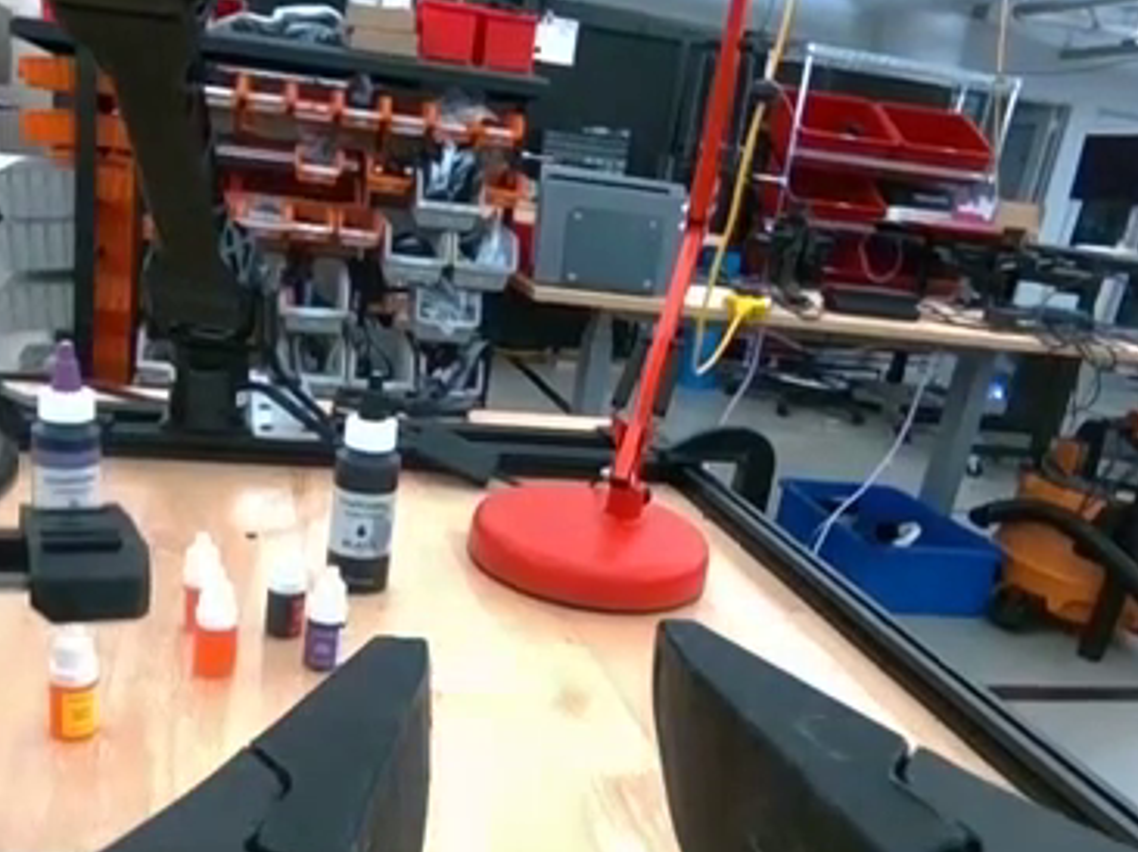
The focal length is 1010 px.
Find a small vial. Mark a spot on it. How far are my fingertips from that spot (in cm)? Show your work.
Where the fingertips would meet: at (543, 664), depth: about 10.9 cm
Small vial: at (216, 626), depth: about 44.3 cm
Forward = object depth - fingertip depth = 44.3 - 10.9 = 33.4 cm
Right of the fingertips: about -11.2 cm
Down from the fingertips: about 4.0 cm
Total distance = sqrt(forward^2 + right^2 + down^2) = sqrt(33.4^2 + (-11.2)^2 + 4.0^2) = 35.5 cm
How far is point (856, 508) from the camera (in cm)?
301.1
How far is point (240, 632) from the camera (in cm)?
48.7
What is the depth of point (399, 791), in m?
0.076
